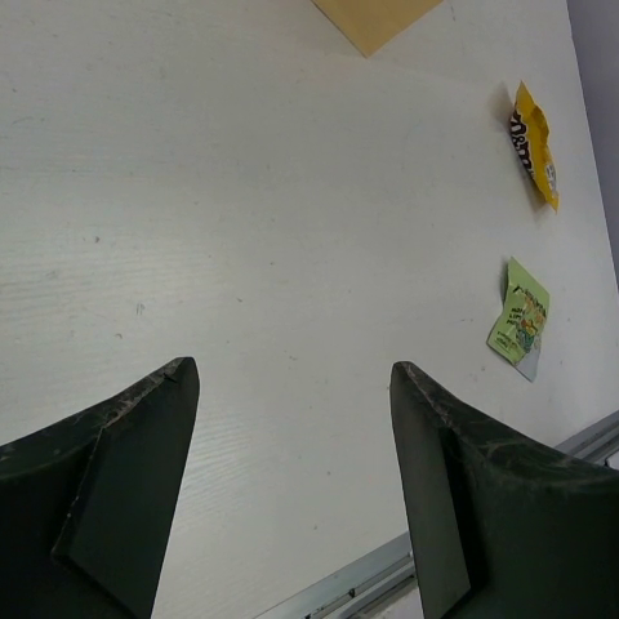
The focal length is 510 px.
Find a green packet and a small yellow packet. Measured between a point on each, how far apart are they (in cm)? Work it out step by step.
Green packet: pixel (519, 328), depth ≈ 51.4 cm
Small yellow packet: pixel (528, 125), depth ≈ 53.7 cm
Difference across the image ≈ 21.6 cm
Depth difference = 53.7 - 51.4 = 2.3 cm
Straight-line distance = sqrt(difference across the image^2 + depth difference^2) = sqrt(21.6^2 + 2.3^2) = 21.7 cm
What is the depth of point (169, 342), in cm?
30.3
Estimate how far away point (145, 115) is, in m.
0.31
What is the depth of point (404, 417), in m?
0.13
